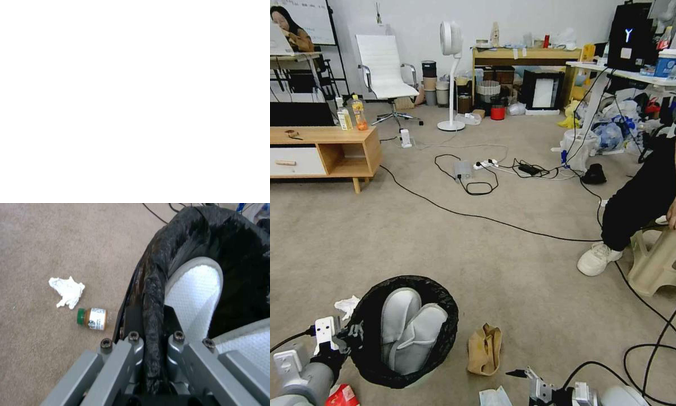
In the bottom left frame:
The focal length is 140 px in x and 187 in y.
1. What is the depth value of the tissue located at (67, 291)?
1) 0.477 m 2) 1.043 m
1)
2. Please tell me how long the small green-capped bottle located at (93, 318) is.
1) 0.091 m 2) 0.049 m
1)
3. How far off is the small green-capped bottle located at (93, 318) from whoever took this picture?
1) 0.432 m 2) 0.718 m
1)
